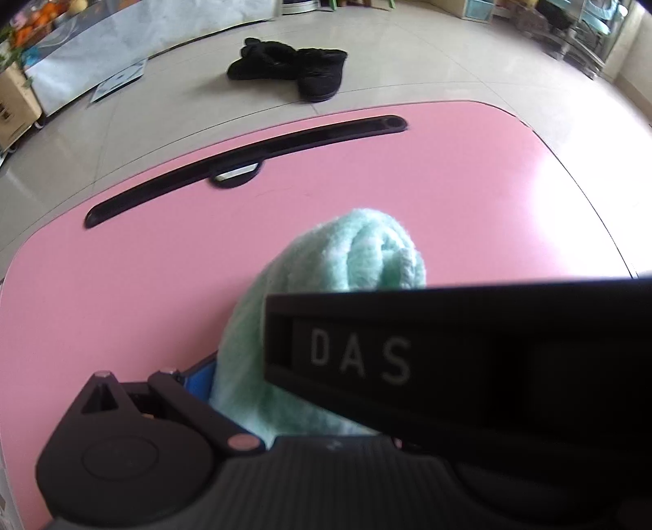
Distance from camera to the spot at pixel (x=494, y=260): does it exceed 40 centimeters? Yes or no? no
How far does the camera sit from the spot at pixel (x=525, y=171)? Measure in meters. around 0.21 meters
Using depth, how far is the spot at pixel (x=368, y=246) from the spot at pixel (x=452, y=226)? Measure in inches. around 4 inches
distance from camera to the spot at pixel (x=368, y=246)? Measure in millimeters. around 101 millimeters
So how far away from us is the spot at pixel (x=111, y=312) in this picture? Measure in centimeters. around 16 centimeters
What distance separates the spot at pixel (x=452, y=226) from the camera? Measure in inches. around 7 inches
